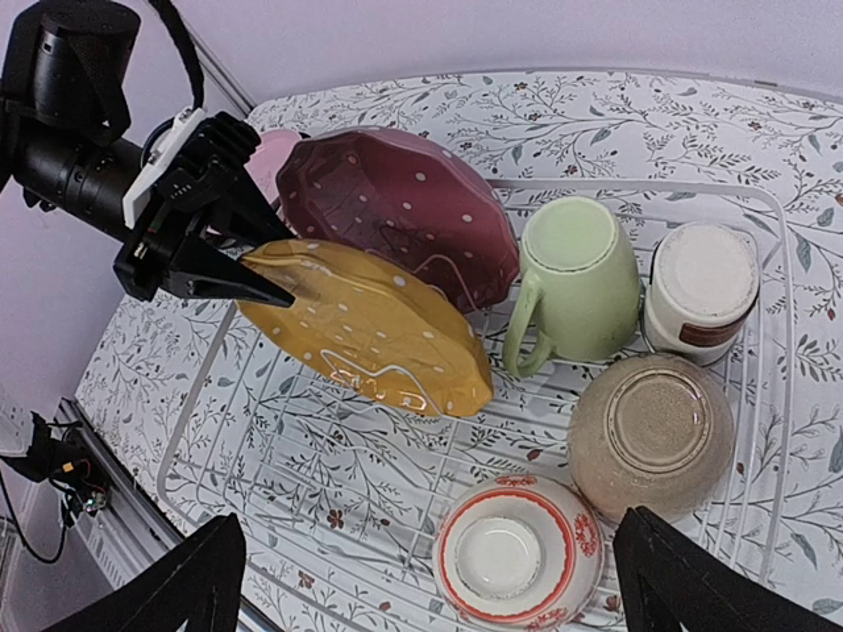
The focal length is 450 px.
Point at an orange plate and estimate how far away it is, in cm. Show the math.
Position in the image: (369, 335)
Endpoints: (243, 263), (492, 387)
Size in the image = √((492 − 243)² + (387 − 263)²) = 278 px
Real size ≈ 16.4 cm
Distance from the camera = focal length × real size / size in the image = 450 × 16.4 / 278 = 26.5 cm
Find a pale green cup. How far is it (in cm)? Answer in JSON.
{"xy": [572, 277], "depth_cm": 23.3}
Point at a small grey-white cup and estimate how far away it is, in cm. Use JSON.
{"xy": [700, 283], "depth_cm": 21.4}
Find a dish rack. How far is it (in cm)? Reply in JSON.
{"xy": [303, 462], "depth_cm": 39.1}
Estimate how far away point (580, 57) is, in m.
0.505
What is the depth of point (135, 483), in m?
0.472
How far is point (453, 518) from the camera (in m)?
0.253
